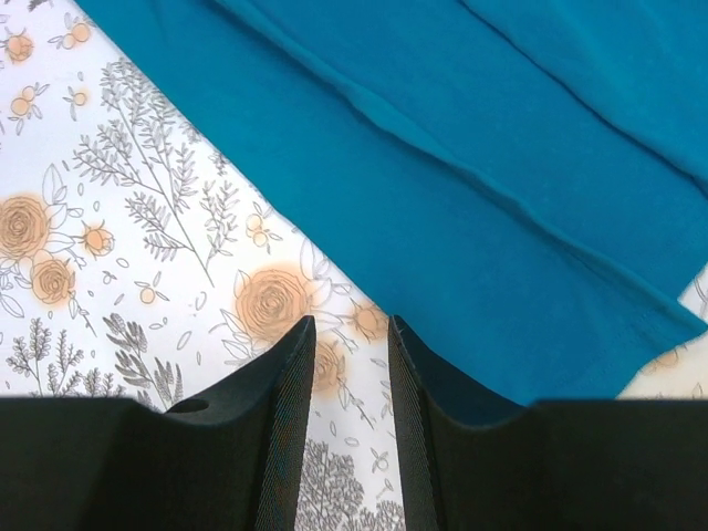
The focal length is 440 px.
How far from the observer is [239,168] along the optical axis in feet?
0.812

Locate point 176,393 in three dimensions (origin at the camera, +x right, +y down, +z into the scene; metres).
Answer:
(-0.102, 0.070, 0.247)

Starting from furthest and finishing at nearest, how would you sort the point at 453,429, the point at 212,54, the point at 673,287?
the point at 212,54
the point at 673,287
the point at 453,429

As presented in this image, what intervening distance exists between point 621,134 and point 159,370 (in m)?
0.283

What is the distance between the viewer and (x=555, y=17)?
0.224 meters

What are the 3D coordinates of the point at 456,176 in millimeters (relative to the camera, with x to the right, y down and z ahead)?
(54, -50, 230)

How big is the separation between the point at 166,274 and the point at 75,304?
0.202ft

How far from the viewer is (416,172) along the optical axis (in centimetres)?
23.2

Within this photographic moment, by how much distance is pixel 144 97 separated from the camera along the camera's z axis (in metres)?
0.262

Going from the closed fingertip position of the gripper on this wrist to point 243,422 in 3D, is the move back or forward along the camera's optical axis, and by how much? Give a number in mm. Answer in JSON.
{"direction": "back", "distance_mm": 85}

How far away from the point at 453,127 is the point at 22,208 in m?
0.265

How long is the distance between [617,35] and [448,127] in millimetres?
99

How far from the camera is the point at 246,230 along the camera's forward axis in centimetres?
24.8

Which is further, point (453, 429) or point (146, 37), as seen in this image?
point (146, 37)

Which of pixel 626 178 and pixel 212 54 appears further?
pixel 212 54

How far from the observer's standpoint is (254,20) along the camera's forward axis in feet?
0.813

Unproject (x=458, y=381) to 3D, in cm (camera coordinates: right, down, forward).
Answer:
(2.2, 2.3, 9.1)

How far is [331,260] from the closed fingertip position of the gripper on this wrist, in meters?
0.094

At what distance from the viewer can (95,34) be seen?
26.9 cm

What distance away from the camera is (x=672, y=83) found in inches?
8.67

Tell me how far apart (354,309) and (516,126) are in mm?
129

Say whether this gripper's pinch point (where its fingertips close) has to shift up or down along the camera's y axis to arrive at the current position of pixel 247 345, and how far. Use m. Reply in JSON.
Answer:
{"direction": "down", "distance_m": 0.023}

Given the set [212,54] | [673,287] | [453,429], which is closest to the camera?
[453,429]

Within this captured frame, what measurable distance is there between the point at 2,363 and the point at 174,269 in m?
0.126

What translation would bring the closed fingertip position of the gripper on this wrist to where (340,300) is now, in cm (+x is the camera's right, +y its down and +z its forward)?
(-0.6, -0.3, 8.9)

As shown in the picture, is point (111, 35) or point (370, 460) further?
point (111, 35)

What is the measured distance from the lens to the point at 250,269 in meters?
0.246
